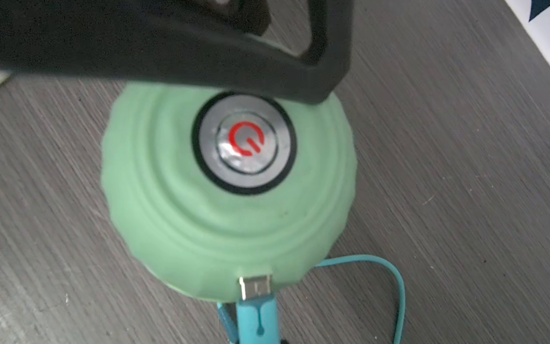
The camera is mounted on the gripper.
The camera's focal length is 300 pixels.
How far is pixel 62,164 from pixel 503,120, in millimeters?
329 mm
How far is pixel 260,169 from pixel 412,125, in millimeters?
190 mm
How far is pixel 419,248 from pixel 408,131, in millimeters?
82 mm
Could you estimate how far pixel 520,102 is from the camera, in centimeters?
25.6 cm
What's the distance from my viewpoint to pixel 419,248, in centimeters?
20.8 cm
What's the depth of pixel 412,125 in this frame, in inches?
9.0 in
